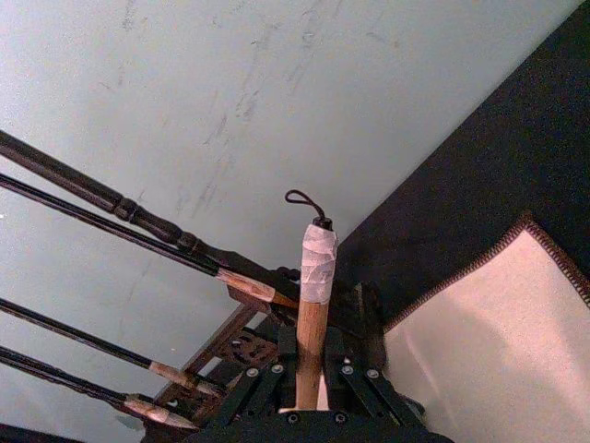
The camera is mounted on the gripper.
(1) How far into the scene is the handle at (313,313), counting from the camera?
Options: 7.0 cm | 14.5 cm
Solution: 14.5 cm
(2) How far into the scene is the spot at (519,261), counting from the camera?
Options: 14.4 cm | 20.3 cm | 39.9 cm | 28.5 cm
Solution: 20.3 cm
(3) How far into the scene is the spot at (546,388), counting from the camera?
Options: 10.8 cm | 4.7 cm | 7.1 cm | 16.2 cm
Solution: 16.2 cm
